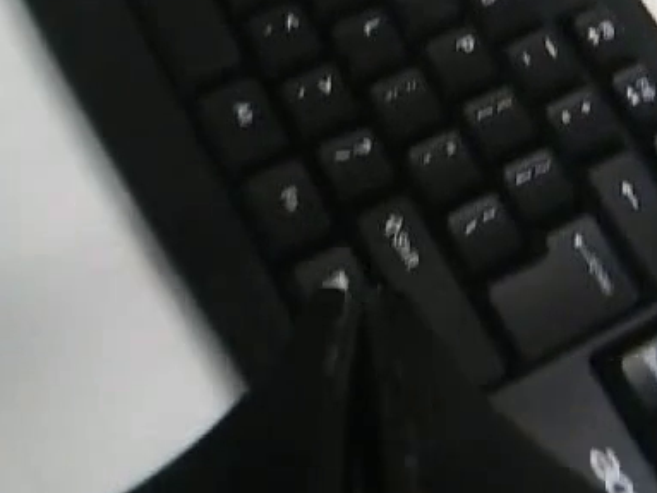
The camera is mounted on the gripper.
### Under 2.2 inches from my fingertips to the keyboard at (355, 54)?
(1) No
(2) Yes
(1) No

